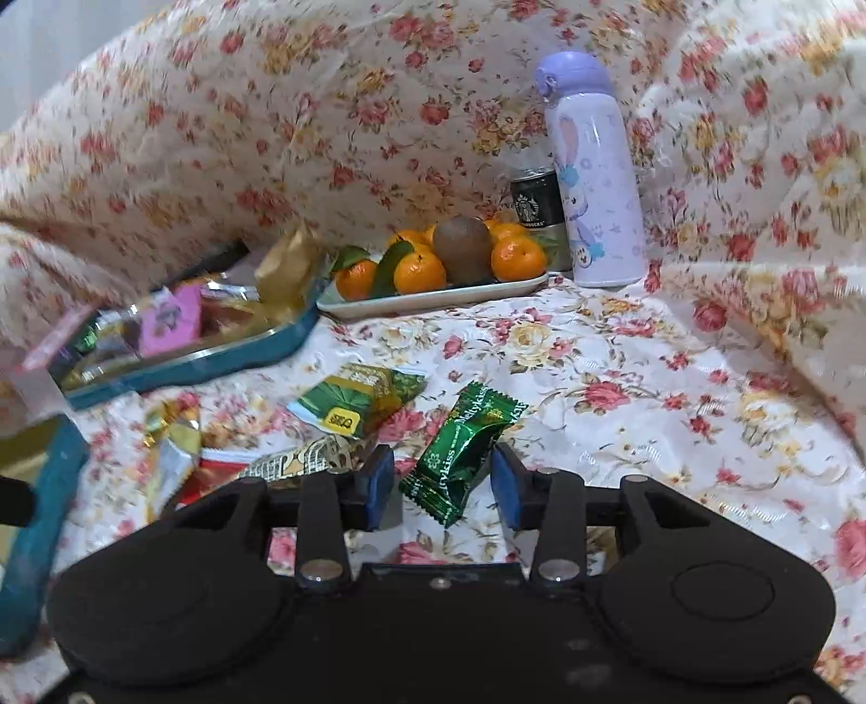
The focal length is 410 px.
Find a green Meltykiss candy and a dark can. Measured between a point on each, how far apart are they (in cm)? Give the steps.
Green Meltykiss candy: pixel (464, 452), depth ≈ 14.0 cm
Dark can: pixel (536, 203), depth ≈ 33.9 cm
Gap across the image ≈ 18.6 cm
Depth gap = 33.9 - 14.0 = 19.9 cm
Straight-line distance = sqrt(gap across the image^2 + depth gap^2) = sqrt(18.6^2 + 19.9^2) = 27.2 cm
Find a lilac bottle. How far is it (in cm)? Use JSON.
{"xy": [593, 179], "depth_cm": 26.8}
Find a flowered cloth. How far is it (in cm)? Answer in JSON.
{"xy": [623, 379], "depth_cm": 20.2}
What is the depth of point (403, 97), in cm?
32.0
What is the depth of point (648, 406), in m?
0.180
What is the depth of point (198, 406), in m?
0.252
